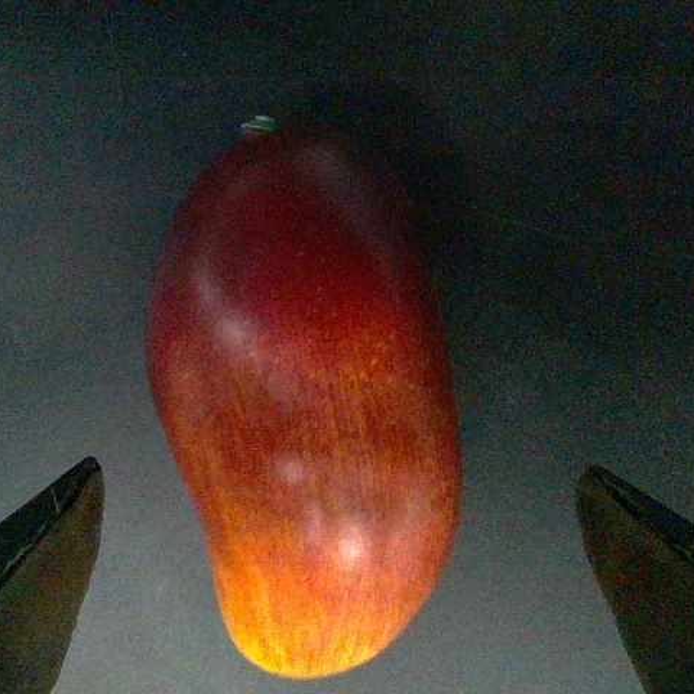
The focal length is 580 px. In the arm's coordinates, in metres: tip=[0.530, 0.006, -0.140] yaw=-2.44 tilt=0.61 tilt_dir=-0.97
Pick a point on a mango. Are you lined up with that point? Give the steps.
Mango: at (300, 407)
Where the gripper would land if lowered straight down: (337, 482)
Gap right in the image: about -0.007 m
Gap up in the image: about 0.014 m
Image right, in the arm's axes = (cos(yaw), sin(yaw)) = (cos(-2.44), sin(-2.44)) = (-0.764, -0.645)
Image up, in the arm's axes = (-sin(yaw), cos(yaw)) = (0.645, -0.764)
Move = gap right * image right + gap up * image up = -0.007 * (-0.764, -0.645) + 0.014 * (0.645, -0.764) = (0.014, -0.006) m
Target = tip + move = (0.530, 0.006) + (0.014, -0.006) = (0.544, 0.000) m
Distance to move = sqrt(0.014^2 + (-0.006)^2) = 0.015 m
Lined up (within 0.02 m)? 0.015 < 0.02, so yes
